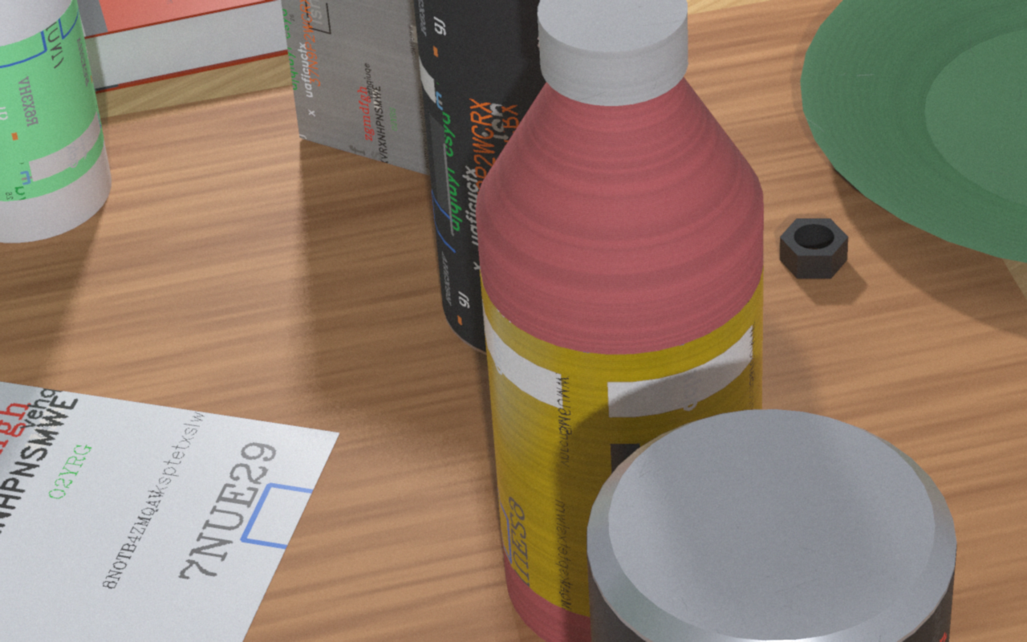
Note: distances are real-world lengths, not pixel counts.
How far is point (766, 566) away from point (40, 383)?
289 mm

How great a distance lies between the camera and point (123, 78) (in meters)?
0.785

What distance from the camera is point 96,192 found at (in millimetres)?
735

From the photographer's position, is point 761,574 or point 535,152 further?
point 535,152

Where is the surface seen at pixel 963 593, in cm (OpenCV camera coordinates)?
(10.6, 6.4, 60.9)

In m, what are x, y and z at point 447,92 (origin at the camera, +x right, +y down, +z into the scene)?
(-0.016, -0.055, 0.625)

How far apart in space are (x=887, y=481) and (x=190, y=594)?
217 millimetres

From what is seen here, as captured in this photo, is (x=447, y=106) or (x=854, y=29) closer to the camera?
(x=447, y=106)

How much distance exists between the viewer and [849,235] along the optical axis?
71.2 centimetres

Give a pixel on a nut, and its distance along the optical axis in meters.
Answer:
(816, 238), 0.706 meters

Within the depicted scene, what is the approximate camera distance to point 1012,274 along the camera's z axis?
0.697 m

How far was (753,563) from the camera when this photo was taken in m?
0.452

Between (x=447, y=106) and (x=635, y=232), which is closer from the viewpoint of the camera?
(x=635, y=232)

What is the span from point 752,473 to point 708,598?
3.2cm

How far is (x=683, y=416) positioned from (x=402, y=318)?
0.162m

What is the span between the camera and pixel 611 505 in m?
0.465

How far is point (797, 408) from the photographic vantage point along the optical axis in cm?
66.0

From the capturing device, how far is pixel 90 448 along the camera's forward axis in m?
0.663
